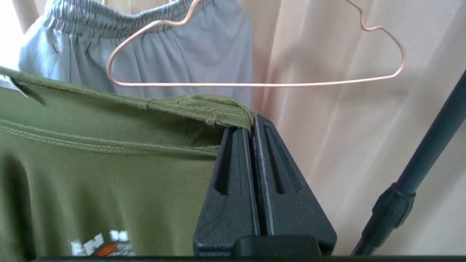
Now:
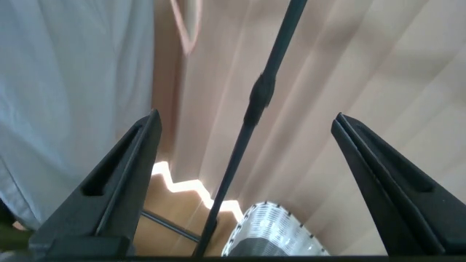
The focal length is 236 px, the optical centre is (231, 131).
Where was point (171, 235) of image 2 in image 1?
out of view
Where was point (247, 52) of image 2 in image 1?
[340, 141]
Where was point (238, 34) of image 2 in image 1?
[329, 124]
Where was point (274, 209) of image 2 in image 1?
out of view
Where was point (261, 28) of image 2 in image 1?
[358, 117]
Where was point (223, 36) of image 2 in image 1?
[312, 126]
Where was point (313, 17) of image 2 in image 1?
[428, 106]
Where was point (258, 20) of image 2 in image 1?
[355, 110]
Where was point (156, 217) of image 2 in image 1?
out of view
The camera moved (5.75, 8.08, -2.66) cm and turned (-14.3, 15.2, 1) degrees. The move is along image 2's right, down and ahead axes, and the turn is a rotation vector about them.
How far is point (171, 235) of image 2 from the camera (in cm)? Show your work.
In image 1: out of view, so can't triangulate
Depth ≈ 85.9 cm
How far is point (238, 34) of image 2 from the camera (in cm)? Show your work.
In image 1: (329, 124)
Lens distortion: small
Corrected for the turn = (329, 124) rotated by (14.3, -15.2, -1) degrees = (263, 65)
Parallax in y = 65 − 34 = 31 px
Pixels from centre = 65 − 131 = -66 px
Depth = (focal length × move down − pixels from centre × move ahead) / parallax = (236 × 8.08 − (-66) × (-2.66)) / 31 = (1906.88 − 175.56) / 31 = 1731.32 / 31 = 55.8 cm
